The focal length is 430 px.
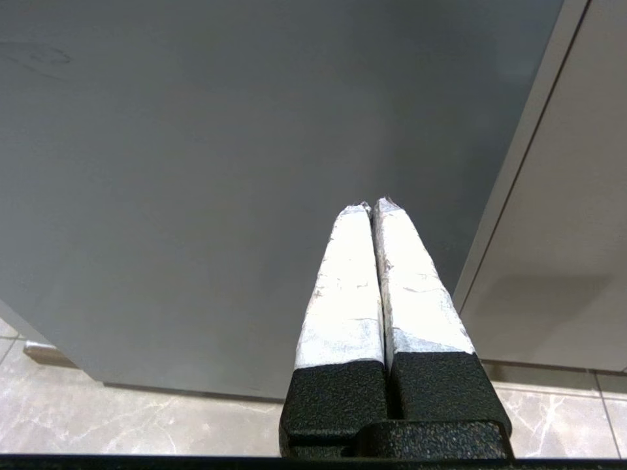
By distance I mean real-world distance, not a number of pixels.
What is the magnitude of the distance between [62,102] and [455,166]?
1.013 feet

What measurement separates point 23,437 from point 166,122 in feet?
2.528

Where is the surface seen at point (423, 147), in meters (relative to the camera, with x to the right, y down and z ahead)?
(0.085, -0.067, 0.324)

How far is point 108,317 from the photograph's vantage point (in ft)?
1.994

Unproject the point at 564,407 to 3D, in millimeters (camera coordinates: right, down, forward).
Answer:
(479, 329, 777)

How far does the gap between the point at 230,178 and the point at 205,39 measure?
0.396ft

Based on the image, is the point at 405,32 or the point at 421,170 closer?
the point at 405,32

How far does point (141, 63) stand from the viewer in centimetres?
29.8

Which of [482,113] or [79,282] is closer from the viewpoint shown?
[482,113]

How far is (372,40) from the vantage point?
0.876ft

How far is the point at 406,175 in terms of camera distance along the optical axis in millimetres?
347

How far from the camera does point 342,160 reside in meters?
0.342

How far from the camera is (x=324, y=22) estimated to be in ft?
0.861

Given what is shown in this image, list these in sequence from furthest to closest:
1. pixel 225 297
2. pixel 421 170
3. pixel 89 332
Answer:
1. pixel 89 332
2. pixel 225 297
3. pixel 421 170

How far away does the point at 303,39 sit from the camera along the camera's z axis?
10.69 inches

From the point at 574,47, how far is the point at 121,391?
89.7cm

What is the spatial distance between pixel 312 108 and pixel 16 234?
1.242 feet

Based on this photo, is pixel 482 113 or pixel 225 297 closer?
pixel 482 113

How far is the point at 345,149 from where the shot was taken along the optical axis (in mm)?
334

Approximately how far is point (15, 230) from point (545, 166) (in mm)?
568

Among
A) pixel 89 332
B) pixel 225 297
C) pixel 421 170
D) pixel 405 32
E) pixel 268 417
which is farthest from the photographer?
pixel 268 417

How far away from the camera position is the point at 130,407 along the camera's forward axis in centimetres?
81.5

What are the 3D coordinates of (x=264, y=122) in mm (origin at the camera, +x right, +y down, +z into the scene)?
(-37, -85, 323)
